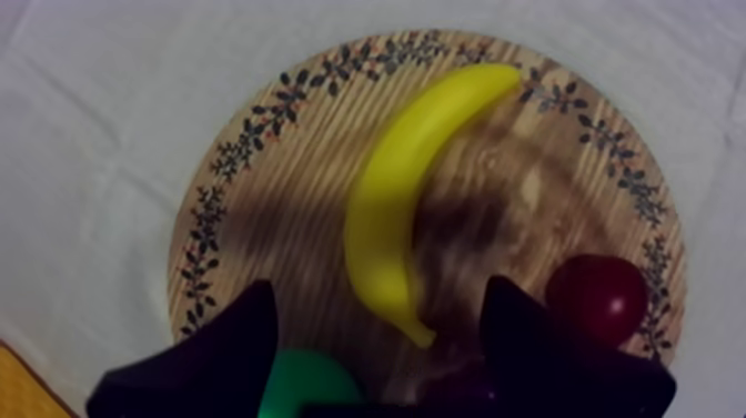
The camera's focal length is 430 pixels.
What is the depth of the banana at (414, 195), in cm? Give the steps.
Real size: about 13.5 cm
Edges: (376, 313), (457, 68)
Size in the image = sqrt((457 - 376)^2 + (313 - 68)^2) = 258 px
Depth = focal length * real size / size in the image = 430 * 13.5 / 258 = 22.5 cm
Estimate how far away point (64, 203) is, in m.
0.270
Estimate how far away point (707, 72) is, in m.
0.225
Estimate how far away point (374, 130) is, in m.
0.245
